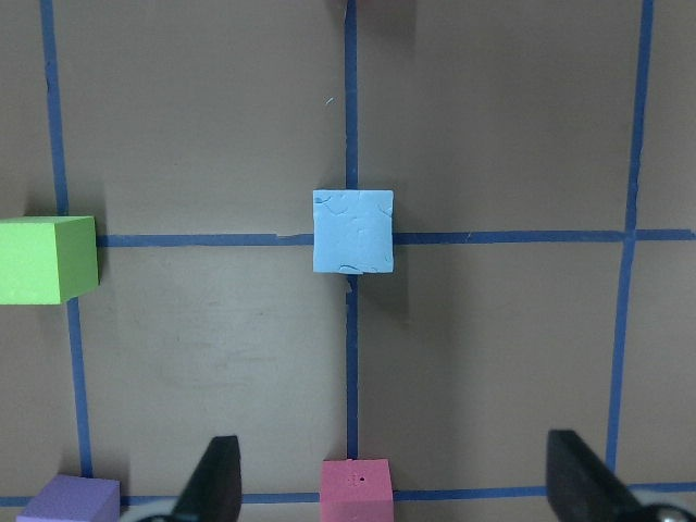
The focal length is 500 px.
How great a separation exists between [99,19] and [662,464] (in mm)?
617

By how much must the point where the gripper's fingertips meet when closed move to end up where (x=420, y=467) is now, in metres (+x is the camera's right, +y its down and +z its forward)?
(0.050, 0.127, 0.296)

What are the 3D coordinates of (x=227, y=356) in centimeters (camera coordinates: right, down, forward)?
(-10.6, 8.1, 43.6)

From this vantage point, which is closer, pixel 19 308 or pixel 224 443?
pixel 224 443

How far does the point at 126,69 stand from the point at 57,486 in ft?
1.170

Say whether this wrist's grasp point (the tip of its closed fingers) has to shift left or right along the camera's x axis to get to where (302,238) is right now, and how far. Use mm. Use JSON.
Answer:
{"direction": "left", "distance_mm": 53}

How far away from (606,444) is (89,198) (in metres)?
0.498

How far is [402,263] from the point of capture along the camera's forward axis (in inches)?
16.85

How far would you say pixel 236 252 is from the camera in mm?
423

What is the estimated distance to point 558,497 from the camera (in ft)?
0.450

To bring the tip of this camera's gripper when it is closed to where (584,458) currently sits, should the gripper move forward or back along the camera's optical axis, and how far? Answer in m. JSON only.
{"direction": "back", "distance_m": 0.035}

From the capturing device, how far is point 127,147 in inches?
16.05

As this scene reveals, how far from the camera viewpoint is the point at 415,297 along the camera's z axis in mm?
433

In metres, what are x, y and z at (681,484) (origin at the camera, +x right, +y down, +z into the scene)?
(0.307, 0.206, 0.466)

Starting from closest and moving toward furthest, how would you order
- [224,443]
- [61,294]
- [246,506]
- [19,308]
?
[224,443], [61,294], [19,308], [246,506]

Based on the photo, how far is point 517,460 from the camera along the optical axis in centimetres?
45.8

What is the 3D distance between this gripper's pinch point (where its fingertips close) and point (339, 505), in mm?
281

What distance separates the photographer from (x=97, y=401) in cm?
43.9

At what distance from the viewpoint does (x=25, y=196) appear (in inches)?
16.20

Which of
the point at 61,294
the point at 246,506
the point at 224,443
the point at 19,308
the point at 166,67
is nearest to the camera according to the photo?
the point at 224,443

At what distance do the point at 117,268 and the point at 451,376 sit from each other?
300mm

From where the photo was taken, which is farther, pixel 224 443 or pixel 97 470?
pixel 97 470

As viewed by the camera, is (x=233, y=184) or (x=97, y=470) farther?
(x=97, y=470)

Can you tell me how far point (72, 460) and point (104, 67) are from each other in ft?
1.107

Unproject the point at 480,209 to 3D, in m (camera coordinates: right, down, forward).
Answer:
(0.108, -0.045, 0.423)

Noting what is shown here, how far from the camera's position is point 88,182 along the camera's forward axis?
411mm

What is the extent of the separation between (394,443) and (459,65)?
32.7 cm
